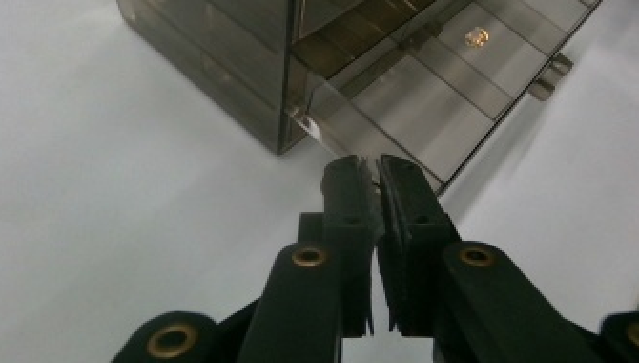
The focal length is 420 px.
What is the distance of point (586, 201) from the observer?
231 mm

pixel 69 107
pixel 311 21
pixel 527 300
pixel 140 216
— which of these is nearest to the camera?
pixel 527 300

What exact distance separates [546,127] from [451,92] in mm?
64

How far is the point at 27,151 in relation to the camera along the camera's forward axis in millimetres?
195

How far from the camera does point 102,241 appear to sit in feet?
0.595

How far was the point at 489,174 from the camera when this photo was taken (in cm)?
23.0

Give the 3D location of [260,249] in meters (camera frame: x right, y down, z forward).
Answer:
(-0.027, 0.030, 0.190)

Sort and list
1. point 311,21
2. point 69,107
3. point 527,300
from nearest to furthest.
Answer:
1. point 527,300
2. point 311,21
3. point 69,107

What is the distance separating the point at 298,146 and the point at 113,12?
140 mm

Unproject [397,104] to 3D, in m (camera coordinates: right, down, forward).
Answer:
(0.046, -0.046, 0.242)

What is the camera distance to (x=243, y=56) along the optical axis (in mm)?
175

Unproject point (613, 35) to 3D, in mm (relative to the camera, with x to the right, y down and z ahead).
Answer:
(231, -115, 312)

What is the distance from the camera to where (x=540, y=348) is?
5.2cm

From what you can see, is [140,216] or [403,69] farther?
[403,69]

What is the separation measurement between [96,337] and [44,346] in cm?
1.8

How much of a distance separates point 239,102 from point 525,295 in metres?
0.169

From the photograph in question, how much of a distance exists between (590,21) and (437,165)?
0.211 meters

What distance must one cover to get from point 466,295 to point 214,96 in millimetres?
186

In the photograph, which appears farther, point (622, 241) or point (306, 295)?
point (622, 241)

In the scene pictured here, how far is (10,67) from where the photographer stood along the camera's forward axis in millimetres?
216

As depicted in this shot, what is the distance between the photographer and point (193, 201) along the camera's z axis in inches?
7.72

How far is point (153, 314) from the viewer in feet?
0.561
